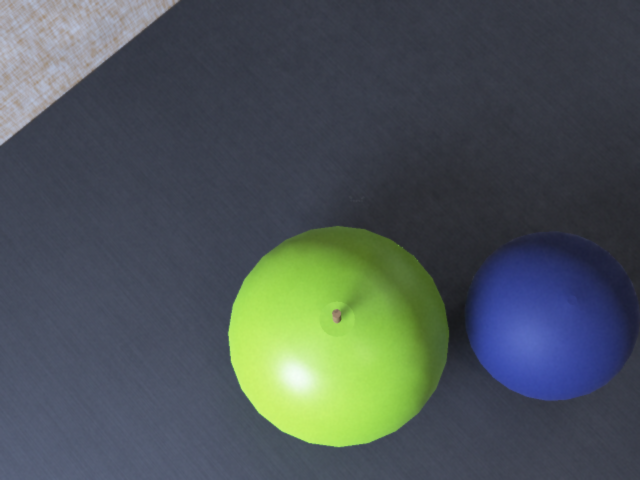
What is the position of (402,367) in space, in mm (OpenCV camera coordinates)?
(24, 38, 240)

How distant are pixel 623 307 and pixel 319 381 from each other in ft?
0.320

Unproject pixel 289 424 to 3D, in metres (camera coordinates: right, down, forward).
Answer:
(-0.009, 0.057, 0.250)

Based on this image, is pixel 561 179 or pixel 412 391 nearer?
pixel 412 391

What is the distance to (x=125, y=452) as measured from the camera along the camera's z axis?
0.296 meters

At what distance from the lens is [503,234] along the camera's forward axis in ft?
1.021

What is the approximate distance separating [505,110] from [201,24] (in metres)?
0.130

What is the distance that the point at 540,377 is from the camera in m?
0.254

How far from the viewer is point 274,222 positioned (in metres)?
0.316

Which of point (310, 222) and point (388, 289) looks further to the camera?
point (310, 222)

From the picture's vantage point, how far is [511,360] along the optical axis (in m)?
0.256

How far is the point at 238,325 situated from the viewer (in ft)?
0.833

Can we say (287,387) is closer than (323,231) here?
Yes

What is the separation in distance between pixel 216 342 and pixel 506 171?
0.427 ft

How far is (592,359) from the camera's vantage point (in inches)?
9.80

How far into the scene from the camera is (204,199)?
31.9 cm

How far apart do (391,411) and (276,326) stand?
43 mm
